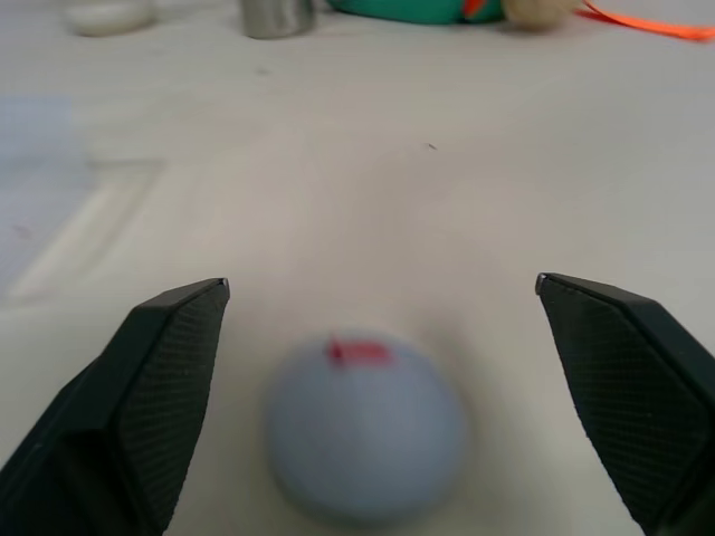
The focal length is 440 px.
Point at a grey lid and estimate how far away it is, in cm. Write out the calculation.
Position in the image: (366, 431)
Edge pixels: (264, 429), (467, 429)
Span in the image = 467 - 264 = 203 px
True span: about 5.7 cm
Depth = focal length * true span / span in the image = 440 * 5.7 / 203 = 12.4 cm
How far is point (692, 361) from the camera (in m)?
0.062
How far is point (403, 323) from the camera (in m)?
0.156
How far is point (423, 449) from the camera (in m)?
0.114
